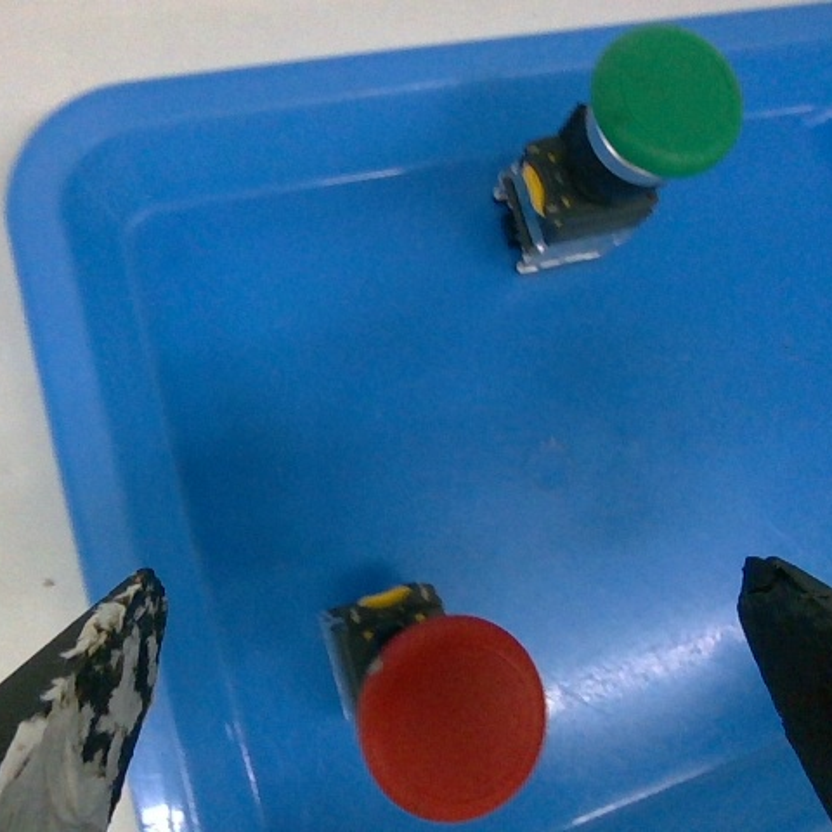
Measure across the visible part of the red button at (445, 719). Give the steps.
Real size ≈ 3.8 cm
Endpoints: (357, 719), (548, 719)
Size in the image = 548 - 357 = 191 px
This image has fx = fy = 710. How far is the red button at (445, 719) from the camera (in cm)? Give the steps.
Distance from the camera = focal length · real size / size in the image = 710 · 3.8 / 191 = 14.1 cm
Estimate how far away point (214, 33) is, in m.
0.226
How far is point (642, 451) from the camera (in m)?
0.235
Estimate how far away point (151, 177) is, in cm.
20.1
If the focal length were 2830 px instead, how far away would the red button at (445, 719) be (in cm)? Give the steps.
Distance from the camera = focal length · real size / size in the image = 2830 · 3.8 / 191 = 56.3 cm
